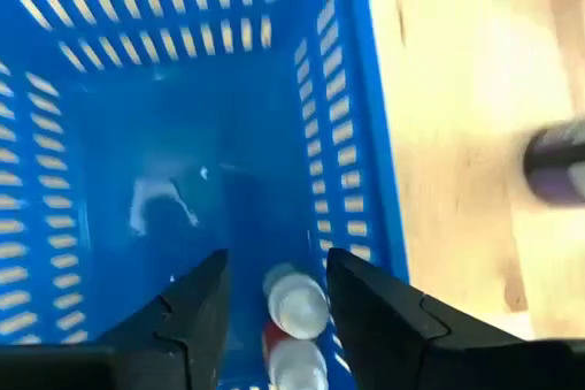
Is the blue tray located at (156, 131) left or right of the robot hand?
left

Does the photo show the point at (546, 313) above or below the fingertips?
below

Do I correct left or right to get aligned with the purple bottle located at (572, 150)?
right

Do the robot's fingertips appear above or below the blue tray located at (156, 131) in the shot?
below

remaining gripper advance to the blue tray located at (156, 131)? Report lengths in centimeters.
5.1

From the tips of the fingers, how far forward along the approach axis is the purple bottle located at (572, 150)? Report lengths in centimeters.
3.1

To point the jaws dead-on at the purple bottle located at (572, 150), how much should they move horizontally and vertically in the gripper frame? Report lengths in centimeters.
10.1 right, then 2.8 up

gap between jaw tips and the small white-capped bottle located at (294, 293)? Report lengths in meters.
0.008

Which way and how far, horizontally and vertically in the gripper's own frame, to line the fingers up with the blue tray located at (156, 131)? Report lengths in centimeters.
4.7 left, then 3.1 up

